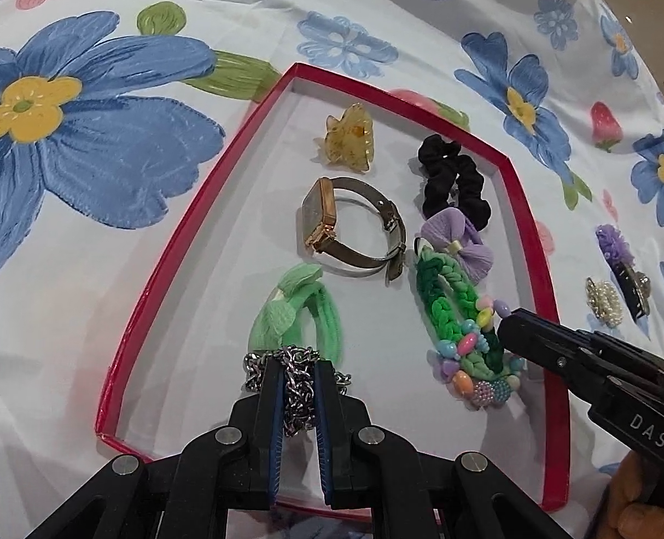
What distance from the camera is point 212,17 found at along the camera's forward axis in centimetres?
24.5

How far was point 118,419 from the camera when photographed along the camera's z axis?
0.087 m

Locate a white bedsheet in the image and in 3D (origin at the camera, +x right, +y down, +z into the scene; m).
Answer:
(39, 309), at (-0.113, 0.014, 0.094)

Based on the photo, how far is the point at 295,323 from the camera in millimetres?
139

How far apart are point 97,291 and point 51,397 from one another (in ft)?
0.155

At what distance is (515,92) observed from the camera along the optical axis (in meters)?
0.431

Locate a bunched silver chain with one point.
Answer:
(253, 368)

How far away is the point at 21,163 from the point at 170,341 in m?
0.136

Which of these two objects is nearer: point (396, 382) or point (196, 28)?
point (396, 382)

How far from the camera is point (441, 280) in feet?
0.597

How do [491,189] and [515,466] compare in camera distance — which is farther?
[491,189]

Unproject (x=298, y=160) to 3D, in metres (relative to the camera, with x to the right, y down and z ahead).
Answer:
(-0.020, -0.069, 0.204)

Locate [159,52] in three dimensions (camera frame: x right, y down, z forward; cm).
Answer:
(-12.7, -17.1, 19.6)

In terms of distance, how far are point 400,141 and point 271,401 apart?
238 mm

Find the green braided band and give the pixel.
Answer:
(438, 287)

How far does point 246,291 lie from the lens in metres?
0.145

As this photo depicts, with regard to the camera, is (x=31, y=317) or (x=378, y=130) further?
(x=378, y=130)

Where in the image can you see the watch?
(345,232)

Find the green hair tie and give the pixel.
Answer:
[307, 309]

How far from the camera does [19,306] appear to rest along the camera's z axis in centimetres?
9.0

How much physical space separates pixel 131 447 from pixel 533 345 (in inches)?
7.02

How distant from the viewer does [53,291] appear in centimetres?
10.0
